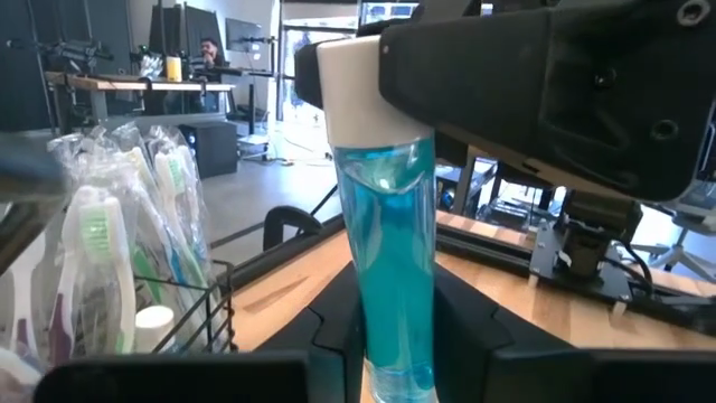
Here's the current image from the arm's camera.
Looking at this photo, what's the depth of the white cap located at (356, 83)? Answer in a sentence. The camera is separated from the white cap located at (356, 83) by 6 centimetres.
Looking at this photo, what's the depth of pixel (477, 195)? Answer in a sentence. The camera is separated from pixel (477, 195) by 246 centimetres.
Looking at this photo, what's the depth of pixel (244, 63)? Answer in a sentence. The camera is separated from pixel (244, 63) by 393 centimetres.
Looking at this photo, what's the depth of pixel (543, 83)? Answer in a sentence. The camera is separated from pixel (543, 83) by 7 centimetres.
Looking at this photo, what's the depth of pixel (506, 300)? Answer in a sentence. The camera is separated from pixel (506, 300) by 47 centimetres.
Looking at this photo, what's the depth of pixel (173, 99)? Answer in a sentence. The camera is separated from pixel (173, 99) by 321 centimetres.
